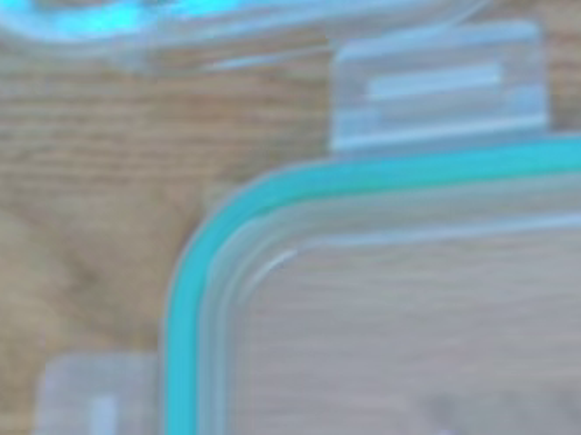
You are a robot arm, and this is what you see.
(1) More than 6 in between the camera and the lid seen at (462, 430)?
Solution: yes
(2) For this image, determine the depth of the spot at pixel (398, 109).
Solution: I'd say 0.241 m.
